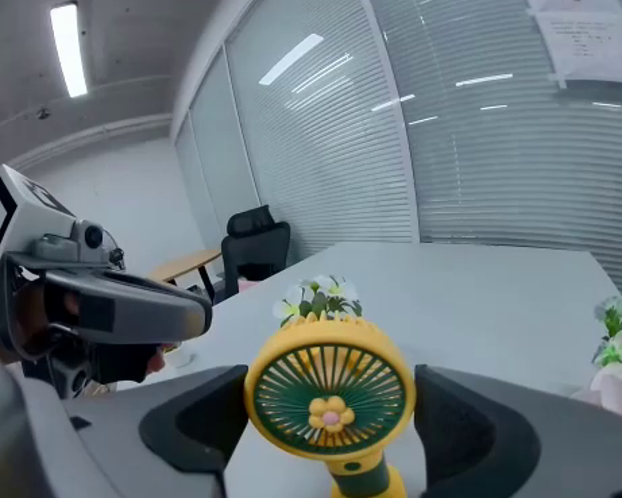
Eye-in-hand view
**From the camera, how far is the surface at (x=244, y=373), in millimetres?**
76

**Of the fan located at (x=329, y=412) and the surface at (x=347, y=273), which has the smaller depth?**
fan located at (x=329, y=412)

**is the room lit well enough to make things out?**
yes, the room is bright enough to see things clearly, with a long light on the ceiling.

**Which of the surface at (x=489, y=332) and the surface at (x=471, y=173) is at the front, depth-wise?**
surface at (x=489, y=332)

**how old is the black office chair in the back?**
i can't tell how old the chair is from a photo.

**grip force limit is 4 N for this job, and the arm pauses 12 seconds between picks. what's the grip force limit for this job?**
the grip force limit is 4 N.

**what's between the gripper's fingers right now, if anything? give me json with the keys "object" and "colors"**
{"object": "small handheld fan", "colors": ["yellow", "green"]}

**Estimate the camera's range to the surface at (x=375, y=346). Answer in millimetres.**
67

